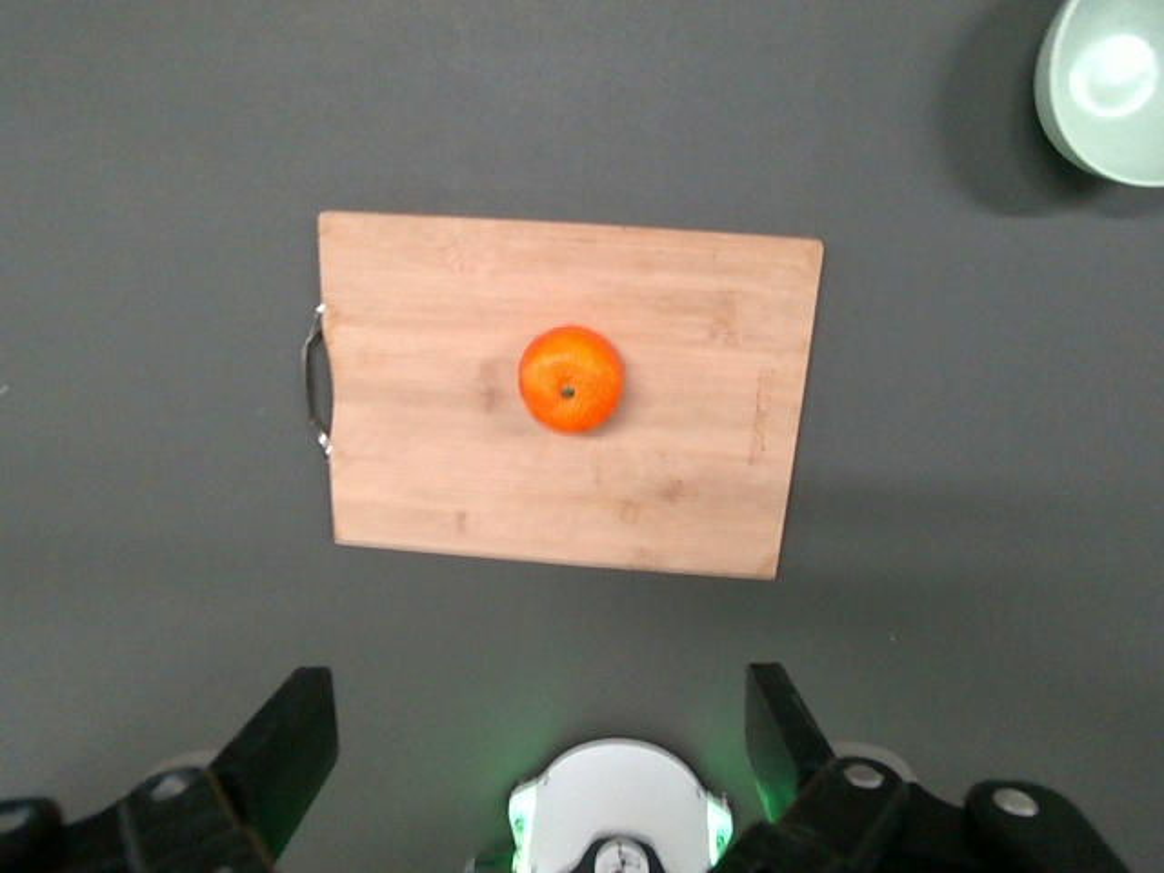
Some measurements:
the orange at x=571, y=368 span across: 6.4cm
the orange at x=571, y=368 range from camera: 42.8cm
